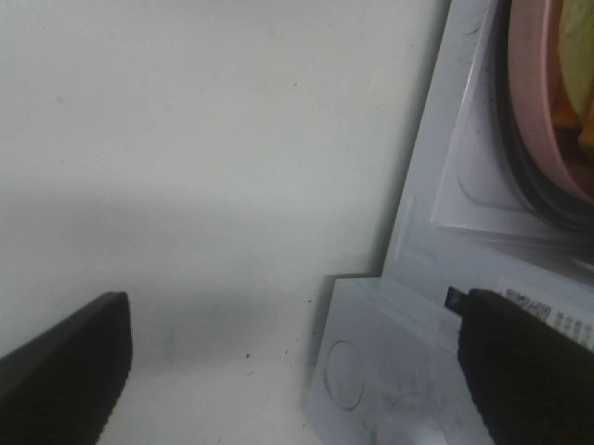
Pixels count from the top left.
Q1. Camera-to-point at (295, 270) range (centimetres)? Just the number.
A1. 28.9

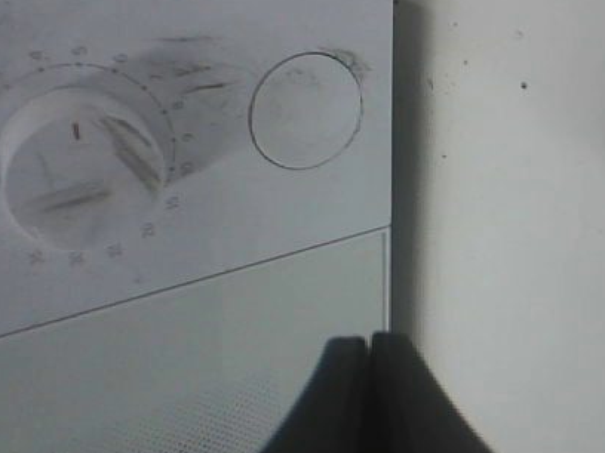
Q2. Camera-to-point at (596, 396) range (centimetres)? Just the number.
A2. 19.5

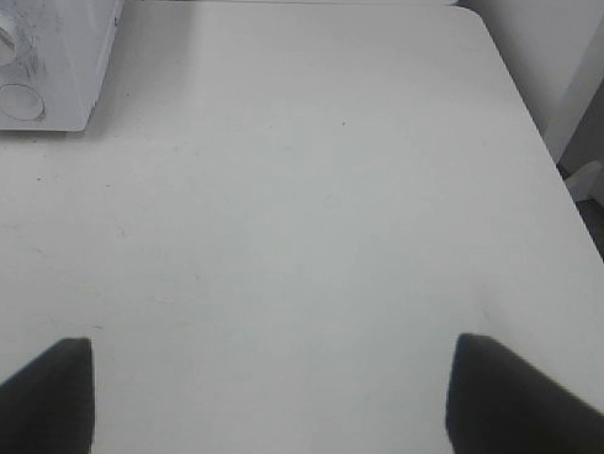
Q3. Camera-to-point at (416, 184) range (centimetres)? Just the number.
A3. 51.8

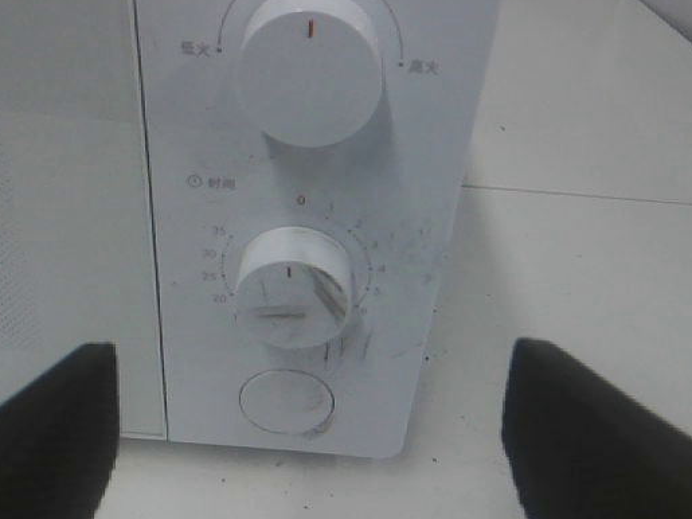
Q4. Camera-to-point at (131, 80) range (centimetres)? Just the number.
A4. 18.0

